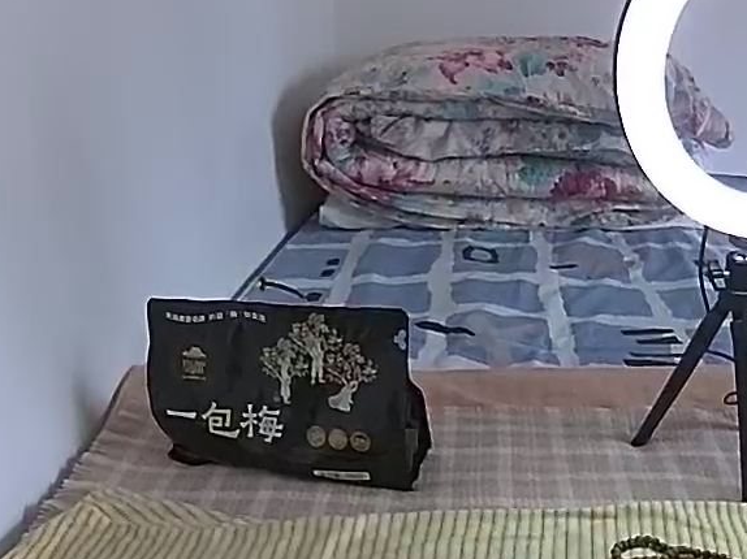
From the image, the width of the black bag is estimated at 13.9 cm.
